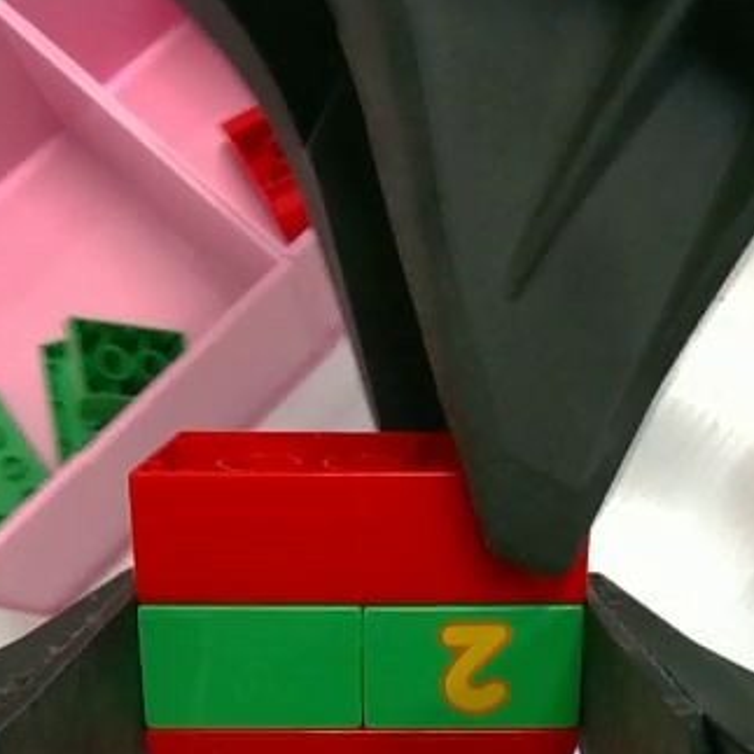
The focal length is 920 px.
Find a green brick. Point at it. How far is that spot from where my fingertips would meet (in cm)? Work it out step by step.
Where the fingertips would meet: at (366, 593), depth ≈ 14.9 cm
Green brick: at (225, 666), depth ≈ 12.7 cm
Ahead = object depth − fingertip depth = 12.7 − 14.9 = -2.2 cm
Right of the fingertips ≈ -1.9 cm
Down from the fingertips ≈ 0.8 cm
Straight-line distance = √(ahead² + right² + down²) = √((-2.2)² + (-1.9)² + 0.8²) = 3.0 cm
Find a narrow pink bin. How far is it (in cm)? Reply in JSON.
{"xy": [50, 176], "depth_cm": 39.5}
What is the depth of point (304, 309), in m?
0.325
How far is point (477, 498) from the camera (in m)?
0.120
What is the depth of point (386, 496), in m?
0.123
